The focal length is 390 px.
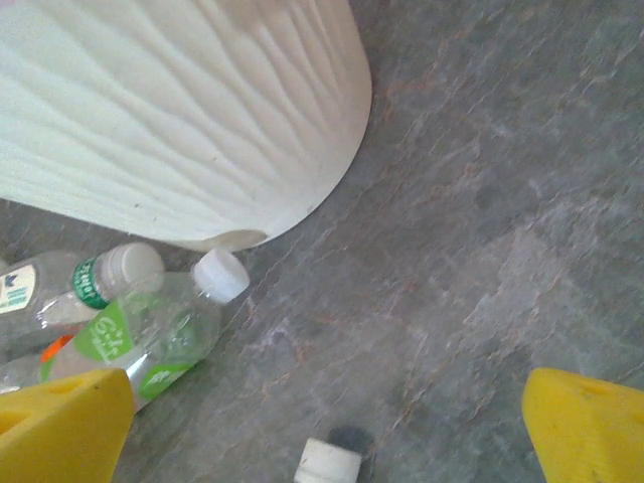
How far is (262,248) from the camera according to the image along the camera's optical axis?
275 millimetres

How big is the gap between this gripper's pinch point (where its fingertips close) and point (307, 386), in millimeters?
153

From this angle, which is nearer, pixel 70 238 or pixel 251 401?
pixel 251 401

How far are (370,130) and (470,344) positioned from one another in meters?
0.152

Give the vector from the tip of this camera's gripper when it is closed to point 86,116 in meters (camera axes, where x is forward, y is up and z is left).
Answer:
(0.027, 0.073, 0.075)

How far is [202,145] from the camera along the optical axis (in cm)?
16.3

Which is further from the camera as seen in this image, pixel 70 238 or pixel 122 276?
pixel 70 238

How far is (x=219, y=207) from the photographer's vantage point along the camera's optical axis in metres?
0.209

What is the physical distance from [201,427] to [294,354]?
8.1 cm

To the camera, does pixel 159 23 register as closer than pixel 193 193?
Yes

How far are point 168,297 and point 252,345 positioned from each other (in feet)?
0.208

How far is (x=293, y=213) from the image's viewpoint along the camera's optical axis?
0.831ft

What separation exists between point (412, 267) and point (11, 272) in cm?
28.7

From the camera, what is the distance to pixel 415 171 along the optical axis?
24.9cm

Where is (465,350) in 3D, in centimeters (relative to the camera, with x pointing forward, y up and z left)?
(20.8, -6.0, -7.4)

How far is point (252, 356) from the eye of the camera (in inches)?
10.08

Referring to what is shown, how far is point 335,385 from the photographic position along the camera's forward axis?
0.229 metres

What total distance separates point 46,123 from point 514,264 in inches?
8.38

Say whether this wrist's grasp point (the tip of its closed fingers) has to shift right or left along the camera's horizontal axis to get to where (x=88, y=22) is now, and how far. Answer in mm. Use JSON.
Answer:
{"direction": "left", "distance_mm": 61}

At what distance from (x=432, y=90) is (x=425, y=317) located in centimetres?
14.9

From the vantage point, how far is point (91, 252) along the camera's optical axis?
347 mm

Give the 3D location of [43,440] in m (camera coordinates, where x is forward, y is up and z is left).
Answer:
(0.066, -0.034, 0.048)

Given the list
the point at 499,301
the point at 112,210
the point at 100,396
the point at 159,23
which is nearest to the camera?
the point at 100,396

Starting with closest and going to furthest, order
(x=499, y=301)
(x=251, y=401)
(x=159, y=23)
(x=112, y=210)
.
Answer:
(x=159, y=23)
(x=112, y=210)
(x=499, y=301)
(x=251, y=401)

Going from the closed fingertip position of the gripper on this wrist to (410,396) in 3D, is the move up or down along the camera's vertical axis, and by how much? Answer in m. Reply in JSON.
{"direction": "down", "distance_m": 0.051}

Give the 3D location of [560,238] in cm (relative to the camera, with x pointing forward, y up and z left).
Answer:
(20.5, 0.0, -12.4)

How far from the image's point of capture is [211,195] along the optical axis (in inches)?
7.67
